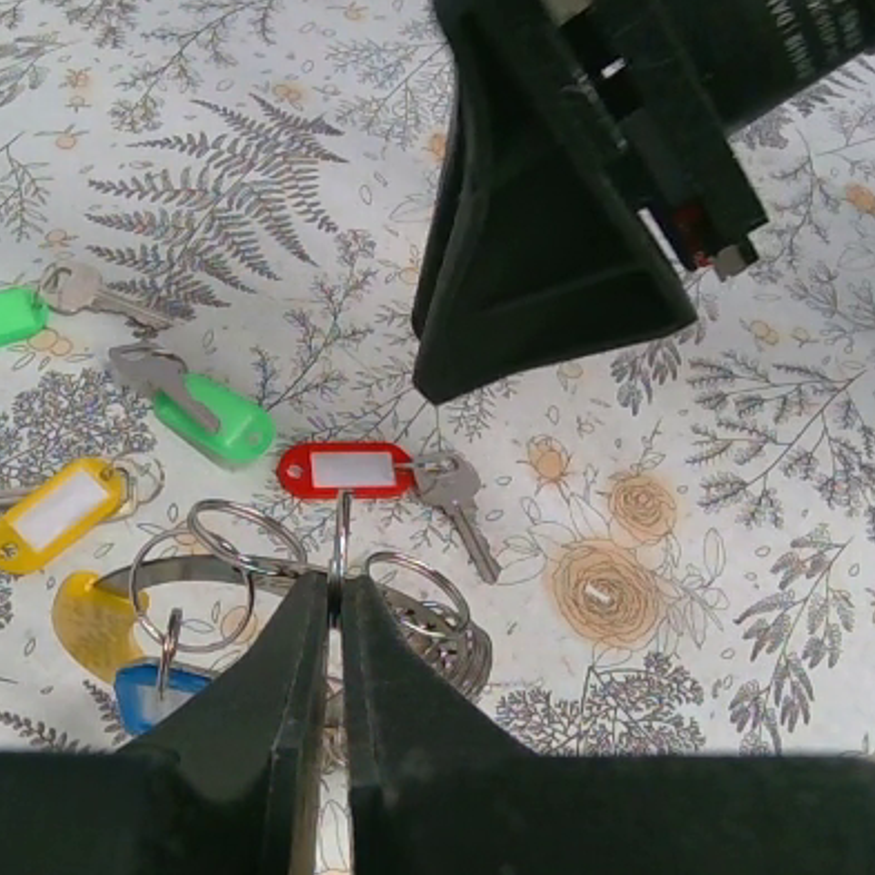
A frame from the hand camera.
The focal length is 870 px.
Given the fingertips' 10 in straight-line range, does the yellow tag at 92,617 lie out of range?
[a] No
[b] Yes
[a]
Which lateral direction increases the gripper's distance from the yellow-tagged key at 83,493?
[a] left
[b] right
[b]
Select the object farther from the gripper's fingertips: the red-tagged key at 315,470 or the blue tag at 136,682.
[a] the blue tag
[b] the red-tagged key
[b]
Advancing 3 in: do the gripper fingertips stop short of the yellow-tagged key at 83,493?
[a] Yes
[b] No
[a]
